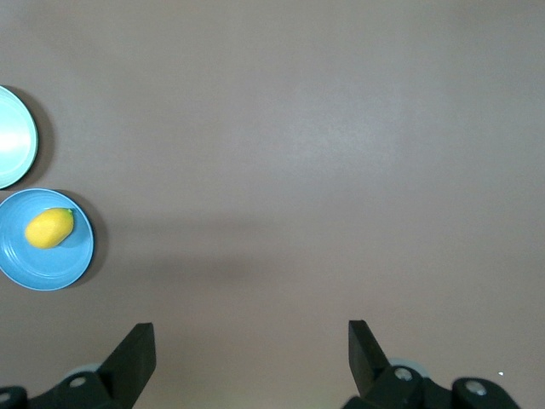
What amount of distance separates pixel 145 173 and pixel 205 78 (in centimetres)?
21.0

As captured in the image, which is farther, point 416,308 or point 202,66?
point 416,308

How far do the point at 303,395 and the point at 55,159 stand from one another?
0.677 metres

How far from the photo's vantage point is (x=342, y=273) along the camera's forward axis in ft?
2.099

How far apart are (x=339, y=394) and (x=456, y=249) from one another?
374mm

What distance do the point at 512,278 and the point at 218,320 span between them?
0.581 meters

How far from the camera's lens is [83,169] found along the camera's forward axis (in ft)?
2.054

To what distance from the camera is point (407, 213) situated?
24.56 inches

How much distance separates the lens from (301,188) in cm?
62.2

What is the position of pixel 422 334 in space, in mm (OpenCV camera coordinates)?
(295, 256, 651)

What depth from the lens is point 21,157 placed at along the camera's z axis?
60.9 cm

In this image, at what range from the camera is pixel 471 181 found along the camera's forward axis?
0.615m

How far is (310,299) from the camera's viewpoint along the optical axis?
0.647 metres

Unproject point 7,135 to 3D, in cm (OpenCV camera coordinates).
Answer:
(-49.7, -13.0, 60.6)

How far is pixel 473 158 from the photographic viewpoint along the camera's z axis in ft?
2.001

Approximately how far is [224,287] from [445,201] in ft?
1.495

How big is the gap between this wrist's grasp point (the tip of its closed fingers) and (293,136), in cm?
48.7

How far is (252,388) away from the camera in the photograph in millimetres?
671

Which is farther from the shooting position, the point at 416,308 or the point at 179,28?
the point at 416,308

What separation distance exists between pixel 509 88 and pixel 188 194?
0.623 m

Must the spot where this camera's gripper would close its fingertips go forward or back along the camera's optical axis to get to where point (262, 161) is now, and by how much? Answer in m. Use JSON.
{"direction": "forward", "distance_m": 0.454}

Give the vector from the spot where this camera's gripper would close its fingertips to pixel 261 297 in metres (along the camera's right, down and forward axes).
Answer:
(-0.016, 0.121, 0.485)

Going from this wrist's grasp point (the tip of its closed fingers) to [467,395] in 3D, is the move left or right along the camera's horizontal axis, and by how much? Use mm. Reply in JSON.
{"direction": "right", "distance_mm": 66}

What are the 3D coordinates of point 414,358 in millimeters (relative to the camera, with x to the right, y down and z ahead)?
(281, 306, 657)
